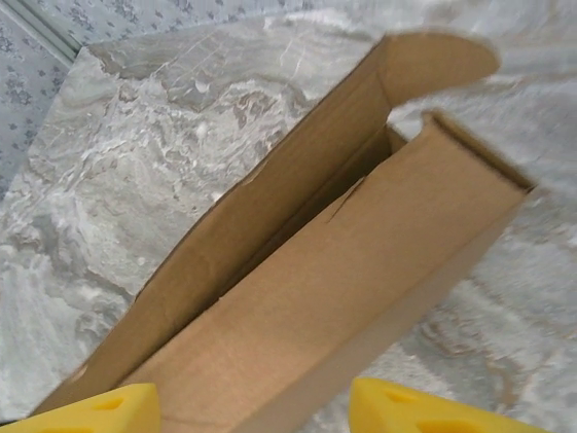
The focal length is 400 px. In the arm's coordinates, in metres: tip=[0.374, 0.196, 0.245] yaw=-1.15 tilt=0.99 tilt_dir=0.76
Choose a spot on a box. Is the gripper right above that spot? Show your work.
Box: pixel (356, 225)
Going straight down, the gripper lands at: (405, 429)
Gap right in the image: about 0.018 m (measured parallel to the ground, though from here the point appears left of the landing spot)
Gap up in the image: about 0.071 m
Image right, in the arm's axes = (cos(yaw), sin(yaw)) = (cos(-1.15), sin(-1.15)) = (0.408, -0.913)
Image up, in the arm's axes = (-sin(yaw), cos(yaw)) = (0.913, 0.408)
Move = gap right * image right + gap up * image up = 0.018 * (0.408, -0.913) + 0.071 * (0.913, 0.408) = (0.072, 0.013) m
New position = tip + move = (0.374, 0.196) + (0.072, 0.013) = (0.446, 0.209) m
Length of the move = sqrt(0.072^2 + 0.013^2) = 0.073 m
Lined up (within 0.02 m)? 0.073 >= 0.02, so no
